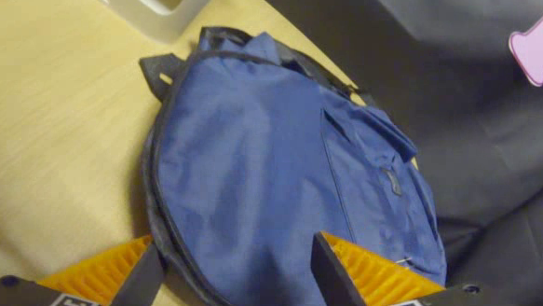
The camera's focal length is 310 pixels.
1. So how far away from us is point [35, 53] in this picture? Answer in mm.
around 179 mm
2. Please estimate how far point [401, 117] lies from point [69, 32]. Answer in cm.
around 75 cm
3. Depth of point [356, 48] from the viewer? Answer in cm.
around 68 cm
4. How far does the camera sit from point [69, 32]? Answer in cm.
around 21 cm
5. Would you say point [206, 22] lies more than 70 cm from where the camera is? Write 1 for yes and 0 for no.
0
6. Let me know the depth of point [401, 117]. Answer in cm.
around 75 cm
